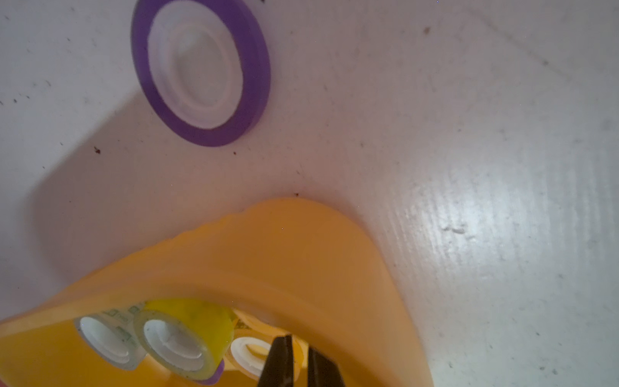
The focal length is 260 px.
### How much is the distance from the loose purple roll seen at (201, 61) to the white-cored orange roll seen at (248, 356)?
The 3D distance between the loose purple roll seen at (201, 61) and the white-cored orange roll seen at (248, 356) comes to 0.164 m.

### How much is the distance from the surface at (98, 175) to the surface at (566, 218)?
The 3D distance between the surface at (98, 175) and the surface at (566, 218) comes to 0.219 m.

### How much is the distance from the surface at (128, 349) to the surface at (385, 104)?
The 3D distance between the surface at (128, 349) and the surface at (385, 104) comes to 0.193 m.

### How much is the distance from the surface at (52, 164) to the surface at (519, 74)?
The 3D distance between the surface at (52, 164) and the surface at (519, 74) comes to 0.231 m.

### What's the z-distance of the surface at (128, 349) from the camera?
The distance from the camera to the surface at (128, 349) comes out to 0.154 m.

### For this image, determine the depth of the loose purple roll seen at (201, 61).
The distance from the camera to the loose purple roll seen at (201, 61) is 0.103 m.

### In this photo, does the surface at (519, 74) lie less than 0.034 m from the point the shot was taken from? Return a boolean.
False

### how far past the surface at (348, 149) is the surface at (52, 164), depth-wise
The surface at (52, 164) sits deeper in the scene than the surface at (348, 149), by 0.054 m.

